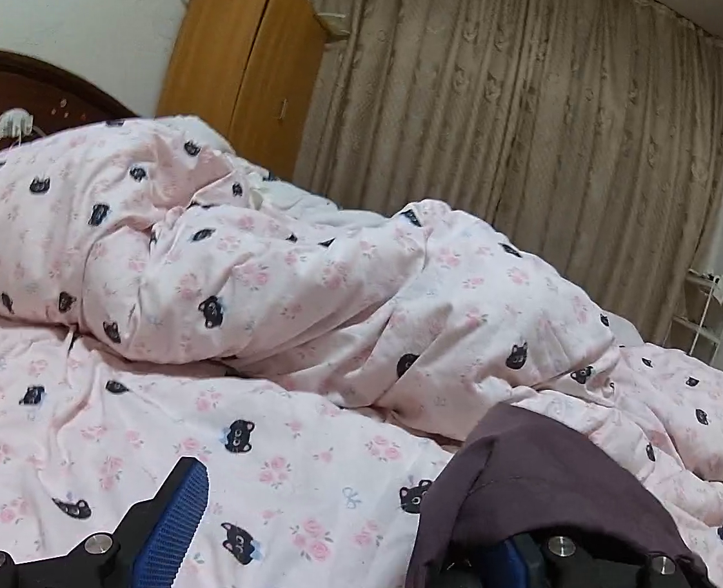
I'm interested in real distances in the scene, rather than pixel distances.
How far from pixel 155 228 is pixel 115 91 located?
1.251m

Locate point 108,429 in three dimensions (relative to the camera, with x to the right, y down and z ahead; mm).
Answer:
(-210, 106, 266)

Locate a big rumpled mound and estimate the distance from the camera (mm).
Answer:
[259, 286], 369 mm

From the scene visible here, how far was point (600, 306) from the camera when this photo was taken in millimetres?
1754

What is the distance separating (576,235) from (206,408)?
6.301 ft

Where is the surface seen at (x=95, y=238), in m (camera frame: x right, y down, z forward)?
(-0.296, -0.075, 0.372)

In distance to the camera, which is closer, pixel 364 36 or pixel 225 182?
pixel 225 182

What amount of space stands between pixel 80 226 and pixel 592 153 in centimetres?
206.5

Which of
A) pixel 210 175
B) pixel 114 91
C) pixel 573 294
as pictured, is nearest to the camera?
pixel 573 294

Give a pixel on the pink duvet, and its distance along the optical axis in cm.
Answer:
(79, 428), 25.6 cm

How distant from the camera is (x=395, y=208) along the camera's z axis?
1.981 m

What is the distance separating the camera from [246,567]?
0.619 ft

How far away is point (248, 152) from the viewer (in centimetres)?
158.1

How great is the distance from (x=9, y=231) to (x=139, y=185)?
0.191m

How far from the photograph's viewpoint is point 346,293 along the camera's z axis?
0.386 metres

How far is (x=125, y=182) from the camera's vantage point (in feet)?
1.455

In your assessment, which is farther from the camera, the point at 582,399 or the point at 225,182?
the point at 225,182

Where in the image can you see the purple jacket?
[549, 506]

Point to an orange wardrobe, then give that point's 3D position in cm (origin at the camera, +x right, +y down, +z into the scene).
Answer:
(246,60), at (-42.0, -94.7, 133.3)

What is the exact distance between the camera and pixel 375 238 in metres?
0.413

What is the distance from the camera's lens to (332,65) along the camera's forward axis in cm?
191.8
